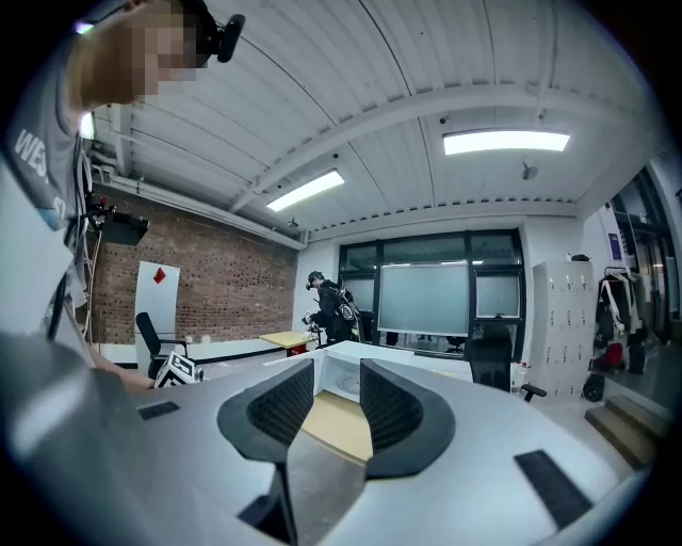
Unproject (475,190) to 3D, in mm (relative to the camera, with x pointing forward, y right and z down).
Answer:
(1869, 2047, -1324)

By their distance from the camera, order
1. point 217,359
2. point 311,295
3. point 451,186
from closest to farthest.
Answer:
1. point 451,186
2. point 217,359
3. point 311,295

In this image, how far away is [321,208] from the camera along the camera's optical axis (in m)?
2.927

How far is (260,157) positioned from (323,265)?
2534 millimetres

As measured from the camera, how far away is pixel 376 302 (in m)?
3.270

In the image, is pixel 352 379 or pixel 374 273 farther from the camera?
pixel 374 273

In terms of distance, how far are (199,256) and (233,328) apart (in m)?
1.505

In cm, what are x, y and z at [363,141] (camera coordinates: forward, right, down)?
(146.5, 24.5, -149.7)

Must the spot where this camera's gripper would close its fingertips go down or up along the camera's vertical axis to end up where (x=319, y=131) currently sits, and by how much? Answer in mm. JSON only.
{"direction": "up", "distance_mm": 1582}

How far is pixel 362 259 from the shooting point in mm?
3647

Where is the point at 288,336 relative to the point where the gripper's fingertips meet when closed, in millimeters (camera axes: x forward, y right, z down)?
(2216, -810, 857)

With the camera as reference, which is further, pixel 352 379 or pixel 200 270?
pixel 200 270

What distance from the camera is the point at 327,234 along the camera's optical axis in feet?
12.124

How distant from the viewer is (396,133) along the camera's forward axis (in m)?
1.314

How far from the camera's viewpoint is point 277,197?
202.0cm

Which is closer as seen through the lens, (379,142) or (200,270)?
(379,142)

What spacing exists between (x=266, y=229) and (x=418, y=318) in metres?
3.454

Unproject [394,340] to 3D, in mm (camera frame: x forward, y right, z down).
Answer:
(3031, 1065, 1278)

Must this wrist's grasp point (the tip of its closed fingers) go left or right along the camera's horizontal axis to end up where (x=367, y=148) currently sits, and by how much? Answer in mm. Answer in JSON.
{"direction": "right", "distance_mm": 300}

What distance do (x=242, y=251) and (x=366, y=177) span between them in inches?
106.18

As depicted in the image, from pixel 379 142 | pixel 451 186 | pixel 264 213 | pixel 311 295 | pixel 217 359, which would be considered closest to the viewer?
pixel 379 142

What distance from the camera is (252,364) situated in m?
2.603

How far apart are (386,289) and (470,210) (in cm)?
215.8

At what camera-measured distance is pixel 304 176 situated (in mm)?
2067

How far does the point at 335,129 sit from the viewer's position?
4.184 ft

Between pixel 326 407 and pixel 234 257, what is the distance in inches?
123.80

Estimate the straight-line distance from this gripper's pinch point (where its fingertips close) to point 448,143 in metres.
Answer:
1.749
